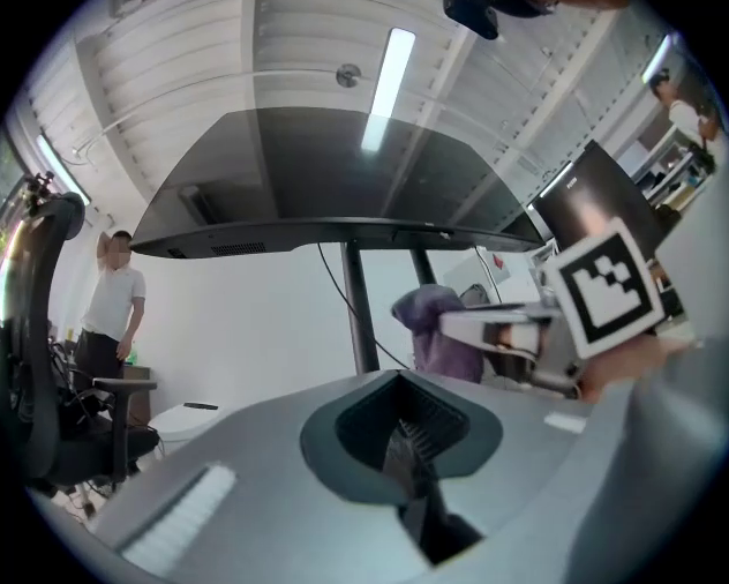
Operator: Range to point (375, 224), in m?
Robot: That's 0.312m.
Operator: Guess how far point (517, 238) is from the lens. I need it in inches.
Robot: Roughly 16.8in.
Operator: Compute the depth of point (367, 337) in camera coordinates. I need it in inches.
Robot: 14.1in or so.
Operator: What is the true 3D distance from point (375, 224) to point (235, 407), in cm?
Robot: roughly 134.2cm
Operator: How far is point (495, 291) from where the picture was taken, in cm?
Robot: About 91.6cm.
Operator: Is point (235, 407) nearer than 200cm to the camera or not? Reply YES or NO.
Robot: YES
